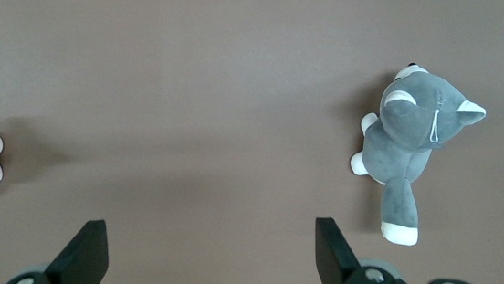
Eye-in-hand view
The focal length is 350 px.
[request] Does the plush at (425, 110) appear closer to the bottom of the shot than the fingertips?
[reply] Nope.
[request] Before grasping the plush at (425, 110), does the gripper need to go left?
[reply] Nope
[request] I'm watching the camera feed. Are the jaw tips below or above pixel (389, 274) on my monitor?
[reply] The jaw tips appear above pixel (389, 274) in the picture.
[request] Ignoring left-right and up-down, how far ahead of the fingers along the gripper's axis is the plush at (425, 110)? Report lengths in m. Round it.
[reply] Something like 0.32 m.
